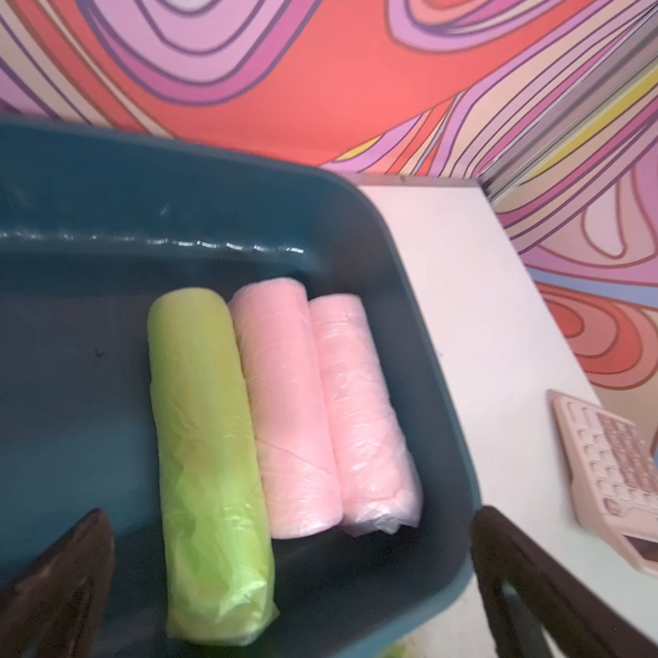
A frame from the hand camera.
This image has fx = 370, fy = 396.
How far must the arm move sideways so the gripper is aligned with the pink roll located at 269,305, in inches?
left 0.4
right of the claw: the green roll located at 214,515? Answer yes or no.
no
I need the approach-axis distance from the fingertips to the pink roll located at 269,305. Report lengths in inches. Just the number.
5.6
